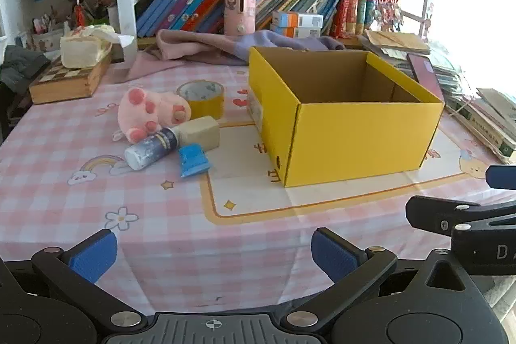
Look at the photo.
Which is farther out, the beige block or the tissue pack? The farther one is the tissue pack.
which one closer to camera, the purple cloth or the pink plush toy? The pink plush toy.
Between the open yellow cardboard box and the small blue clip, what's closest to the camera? The open yellow cardboard box, it seems.
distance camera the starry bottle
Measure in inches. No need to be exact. Roughly 16 inches.
